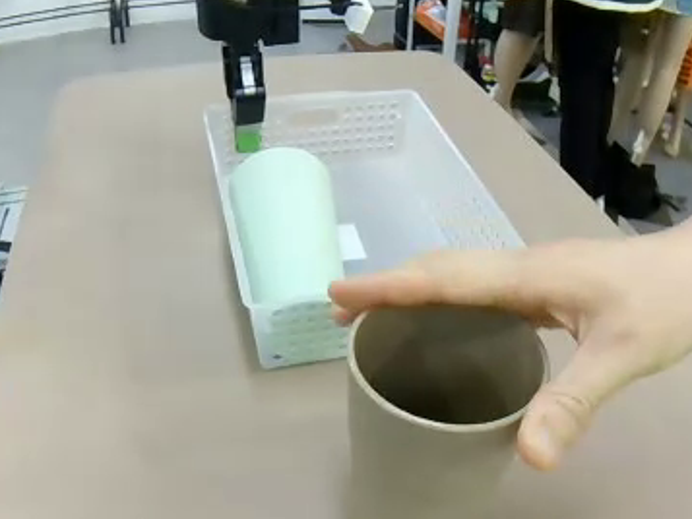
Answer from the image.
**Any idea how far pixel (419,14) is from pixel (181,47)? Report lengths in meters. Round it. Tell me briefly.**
Straight line: 1.2m.

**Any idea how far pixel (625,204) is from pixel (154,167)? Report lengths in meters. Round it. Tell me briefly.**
Straight line: 2.0m.

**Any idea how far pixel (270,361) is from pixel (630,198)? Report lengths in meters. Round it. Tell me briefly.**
Straight line: 2.1m.

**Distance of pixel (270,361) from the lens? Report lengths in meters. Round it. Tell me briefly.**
0.5m.

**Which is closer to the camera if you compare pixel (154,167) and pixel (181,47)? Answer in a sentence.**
Pixel (154,167) sits closer.

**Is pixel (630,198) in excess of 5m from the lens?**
no

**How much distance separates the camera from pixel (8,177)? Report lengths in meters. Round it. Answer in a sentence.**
Its depth is about 2.4m.

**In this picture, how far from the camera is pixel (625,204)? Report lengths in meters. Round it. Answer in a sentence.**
It's about 2.3m away.

